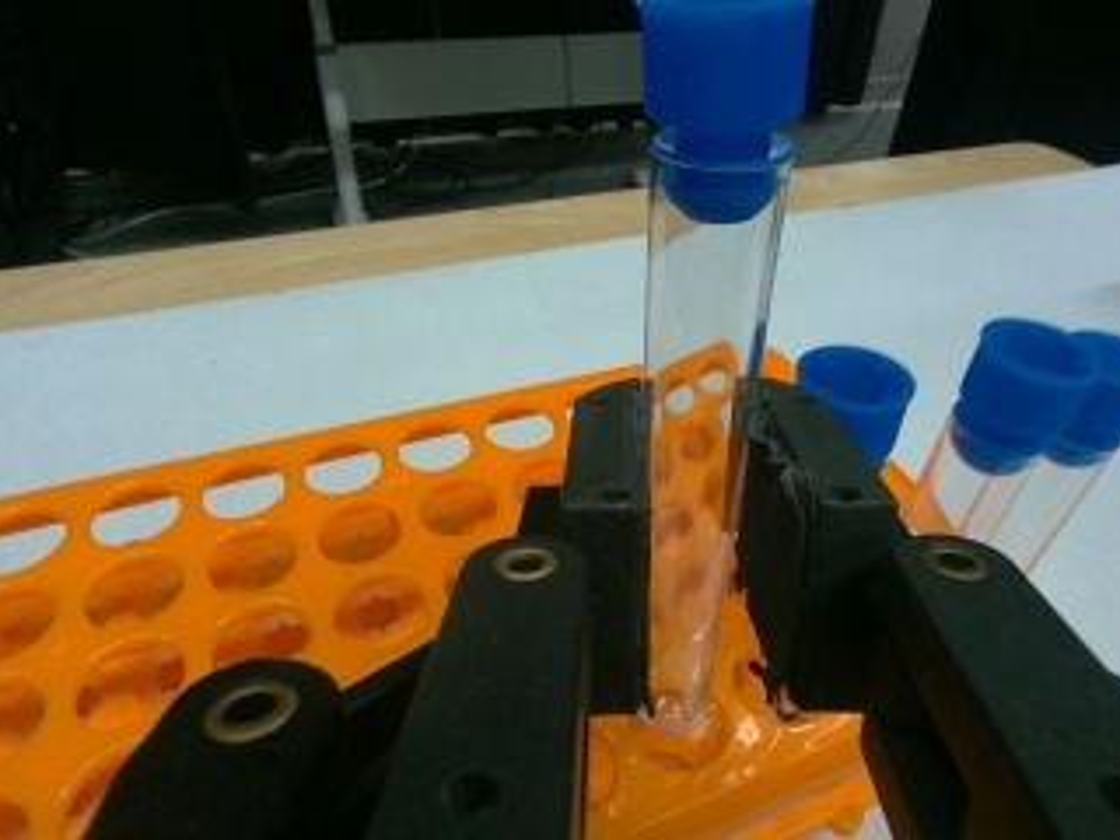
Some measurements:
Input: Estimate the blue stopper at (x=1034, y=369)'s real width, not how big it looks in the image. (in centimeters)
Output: 1.4 centimeters
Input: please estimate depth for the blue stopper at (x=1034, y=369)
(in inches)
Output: 4.3 inches
